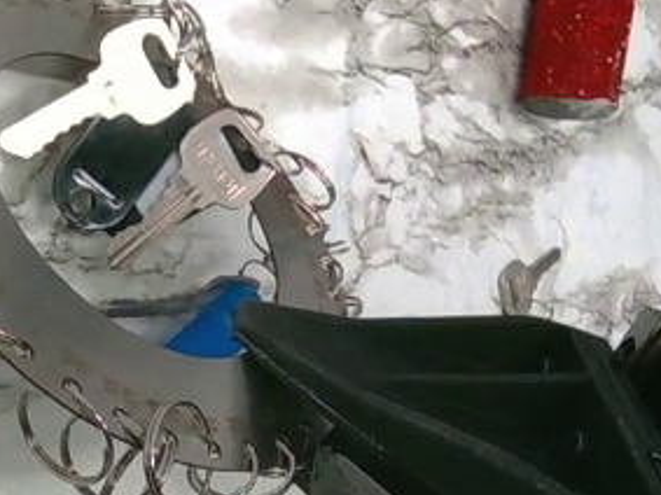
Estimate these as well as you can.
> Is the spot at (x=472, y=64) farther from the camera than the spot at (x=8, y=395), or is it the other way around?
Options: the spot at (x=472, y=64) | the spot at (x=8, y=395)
the spot at (x=472, y=64)
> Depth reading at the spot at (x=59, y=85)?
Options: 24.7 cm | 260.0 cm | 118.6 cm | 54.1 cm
24.7 cm
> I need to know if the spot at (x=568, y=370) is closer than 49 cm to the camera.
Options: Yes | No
Yes
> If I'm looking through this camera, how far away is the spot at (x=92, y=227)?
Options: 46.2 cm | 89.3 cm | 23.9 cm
23.9 cm
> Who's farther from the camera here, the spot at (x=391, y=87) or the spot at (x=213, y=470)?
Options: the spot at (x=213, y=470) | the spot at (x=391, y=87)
the spot at (x=391, y=87)
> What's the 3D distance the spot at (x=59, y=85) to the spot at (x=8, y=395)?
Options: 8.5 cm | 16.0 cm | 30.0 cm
8.5 cm
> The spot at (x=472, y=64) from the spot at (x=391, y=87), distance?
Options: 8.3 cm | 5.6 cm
5.6 cm
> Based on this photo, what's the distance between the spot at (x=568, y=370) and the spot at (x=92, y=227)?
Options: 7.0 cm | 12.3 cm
12.3 cm
